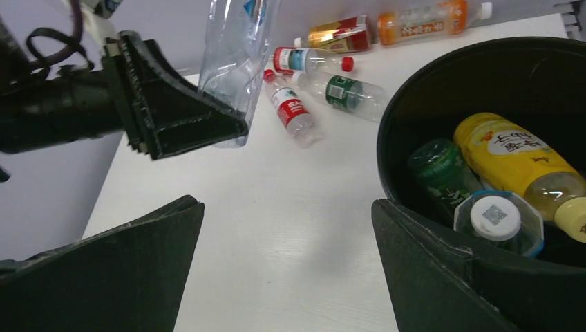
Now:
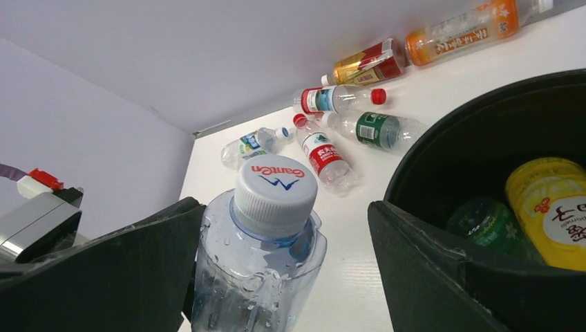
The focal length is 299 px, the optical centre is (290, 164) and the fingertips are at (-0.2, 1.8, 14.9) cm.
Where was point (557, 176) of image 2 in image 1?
[495, 120]
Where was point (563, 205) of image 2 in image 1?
[502, 134]
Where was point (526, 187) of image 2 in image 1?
[474, 128]
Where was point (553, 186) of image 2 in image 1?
[494, 125]
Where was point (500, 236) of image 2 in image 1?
[451, 163]
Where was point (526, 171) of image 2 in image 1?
[472, 120]
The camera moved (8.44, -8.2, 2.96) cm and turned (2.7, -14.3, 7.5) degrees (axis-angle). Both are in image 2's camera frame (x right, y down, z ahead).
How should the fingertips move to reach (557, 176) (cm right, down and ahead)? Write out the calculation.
In image 1: (495, 120)
Lens distortion: small
With the camera's turn undone = (495, 120) rotated by (-2.7, 14.3, -7.5) degrees = (618, 87)
Parallax in y = 87 - 176 = -89 px
Pixels from centre = 87 - 164 = -77 px
Depth = (focal length · move down - pixels from centre · move ahead) / parallax = (299 · (-8.2) - (-77) · 2.96) / (-89) = (-2451.8 - (-227.92)) / (-89) = -2223.88 / (-89) = 25.0 cm
Right of the camera ≈ 22.6 cm
Down from the camera ≈ 1.0 cm
Offset = (right, down, depth) - fingertips = (22.6, 1.0, 25.0) - (-0.2, 1.8, 14.9) = (22.8, -0.8, 10.1) cm
Would the fingertips close on that exact spot? no
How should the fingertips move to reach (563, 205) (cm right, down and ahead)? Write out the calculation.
In image 1: (502, 134)
Lens distortion: small
With the camera's turn undone = (502, 134) rotated by (-2.7, 14.3, -7.5) degrees = (632, 103)
Parallax in y = 103 - 205 = -102 px
Pixels from centre = 103 - 164 = -61 px
Depth = (focal length · move down - pixels from centre · move ahead) / parallax = (299 · (-8.2) - (-61) · 2.96) / (-102) = (-2451.8 - (-180.56)) / (-102) = -2271.24 / (-102) = 22.3 cm
Right of the camera ≈ 20.6 cm
Down from the camera ≈ 3.1 cm
Offset = (right, down, depth) - fingertips = (20.6, 3.1, 22.3) - (-0.2, 1.8, 14.9) = (20.8, 1.3, 7.4) cm
Would the fingertips close on that exact spot? no
